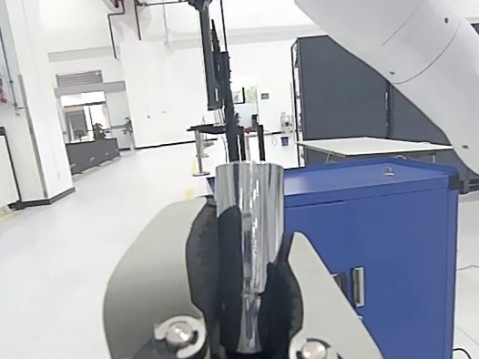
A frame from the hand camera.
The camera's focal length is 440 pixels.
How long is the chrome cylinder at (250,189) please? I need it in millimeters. around 50 mm
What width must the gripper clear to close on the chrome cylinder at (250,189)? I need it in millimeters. around 15 mm
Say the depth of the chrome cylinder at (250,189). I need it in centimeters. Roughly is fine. around 12 cm
